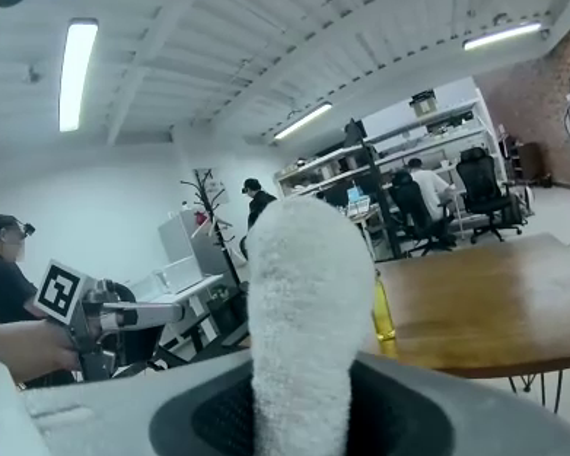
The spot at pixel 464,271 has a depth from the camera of 56 centimetres.
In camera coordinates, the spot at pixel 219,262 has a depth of 254 centimetres.
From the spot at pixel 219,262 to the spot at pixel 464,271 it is 241 centimetres.
